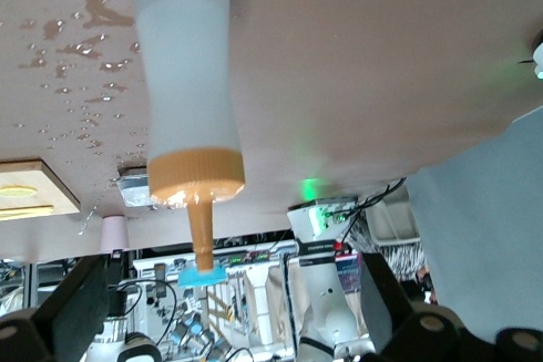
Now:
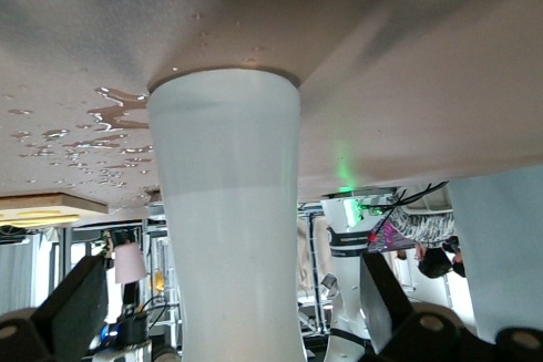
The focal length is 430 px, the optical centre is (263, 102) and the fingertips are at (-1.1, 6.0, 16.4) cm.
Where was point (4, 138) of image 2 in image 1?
[13, 31]
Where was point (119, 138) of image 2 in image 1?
[101, 42]
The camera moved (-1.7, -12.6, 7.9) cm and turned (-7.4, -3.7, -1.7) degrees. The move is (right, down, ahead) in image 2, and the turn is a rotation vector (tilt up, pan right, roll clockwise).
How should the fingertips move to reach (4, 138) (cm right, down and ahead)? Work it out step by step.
In image 1: (13, 31)
Lens distortion: small
Without the rotation = (13, 31) rotated by (7.4, 3.7, 1.7) degrees = (45, -31)
Shift in y = -31 - 138 = -169 px
Pixels from centre = -31 - 102 = -133 px
Depth = (focal length * move down - pixels from centre * move ahead) / shift = (430 * (-12.6) - (-133) * 7.9) / (-169) = (-5418 - (-1050.7)) / (-169) = -4367.3 / (-169) = 25.8 cm
Right of the camera = (x - centre x) * depth / focal length = (4 - 263) * 25.8 / 430 = -15.5 cm
Down from the camera = (y - centre y) * depth / focal length = (138 - 102) * 25.8 / 430 = 2.2 cm
From the fingertips = (right, down, depth) - fingertips = (-15.5, 2.2, 25.8) - (-1.1, 6.0, 16.4) = (-14.4, -3.8, 9.4) cm
Between the fingers? no
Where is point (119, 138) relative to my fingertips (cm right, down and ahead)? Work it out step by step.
In image 1: (101, 42)
Lens distortion: small
Without the rotation = (101, 42) rotated by (7.4, 3.7, 1.7) degrees = (131, -18)
Shift in y = -18 - 138 = -156 px
Pixels from centre = -18 - 102 = -120 px
Depth = (focal length * move down - pixels from centre * move ahead) / shift = (430 * (-12.6) - (-120) * 7.9) / (-156) = (-5418 - (-948)) / (-156) = -4470 / (-156) = 28.7 cm
Right of the camera = (x - centre x) * depth / focal length = (119 - 263) * 28.7 / 430 = -9.6 cm
Down from the camera = (y - centre y) * depth / focal length = (138 - 102) * 28.7 / 430 = 2.4 cm
From the fingertips = (right, down, depth) - fingertips = (-9.6, 2.4, 28.7) - (-1.1, 6.0, 16.4) = (-8.5, -3.6, 12.3) cm
Between the fingers? no
